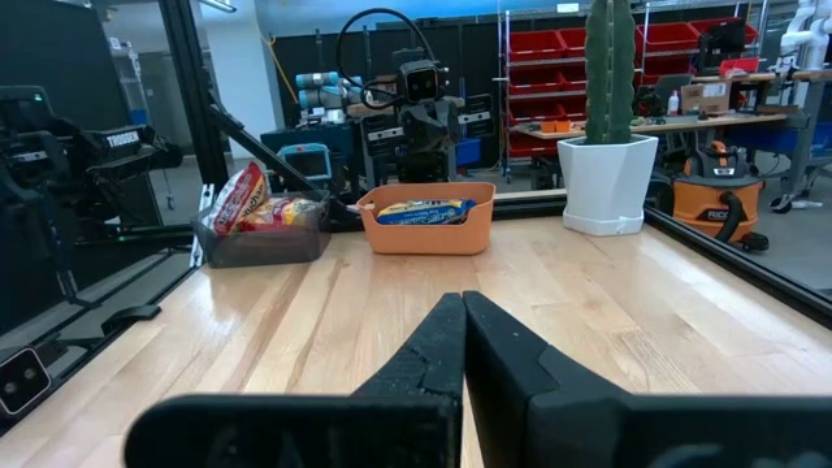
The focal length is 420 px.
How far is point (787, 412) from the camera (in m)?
0.03
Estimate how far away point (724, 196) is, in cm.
236.3
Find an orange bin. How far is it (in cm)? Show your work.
Location: (455, 239)
Endpoints: (362, 218), (490, 218)
Size in pixels = 490 - 362 = 128 px
Physical size ≈ 18.5 cm
Depth = focal length × physical size / size in pixels = 420 × 18.5 / 128 = 60.7 cm
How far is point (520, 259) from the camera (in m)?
0.58
